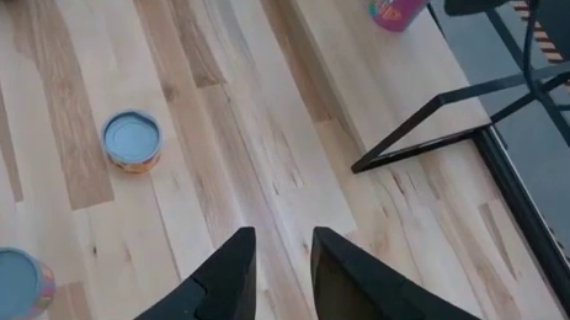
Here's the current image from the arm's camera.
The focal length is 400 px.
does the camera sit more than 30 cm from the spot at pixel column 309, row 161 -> yes
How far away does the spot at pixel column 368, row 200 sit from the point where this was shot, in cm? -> 51.7
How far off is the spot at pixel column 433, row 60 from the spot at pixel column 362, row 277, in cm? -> 55.7
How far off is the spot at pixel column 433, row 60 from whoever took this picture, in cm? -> 57.4
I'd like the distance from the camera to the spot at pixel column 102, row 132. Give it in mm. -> 421
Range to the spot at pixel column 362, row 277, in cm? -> 7.5
